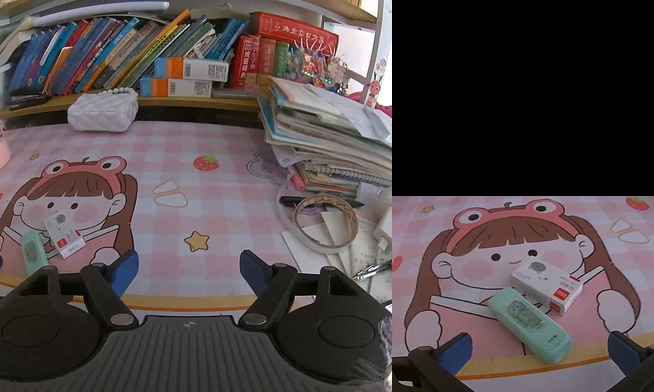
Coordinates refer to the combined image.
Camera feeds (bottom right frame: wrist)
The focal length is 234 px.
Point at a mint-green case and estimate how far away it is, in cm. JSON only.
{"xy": [531, 322], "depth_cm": 15.9}
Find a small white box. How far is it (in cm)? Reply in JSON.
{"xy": [546, 286], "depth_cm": 18.6}
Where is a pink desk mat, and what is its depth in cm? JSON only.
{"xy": [571, 201], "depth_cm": 30.9}
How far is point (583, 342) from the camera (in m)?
0.171
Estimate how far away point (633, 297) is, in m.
0.200
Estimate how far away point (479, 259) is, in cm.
22.7
